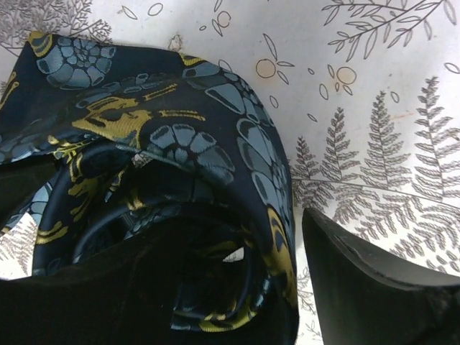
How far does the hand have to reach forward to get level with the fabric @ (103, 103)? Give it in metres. about 0.012 m
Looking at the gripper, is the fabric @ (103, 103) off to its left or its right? left
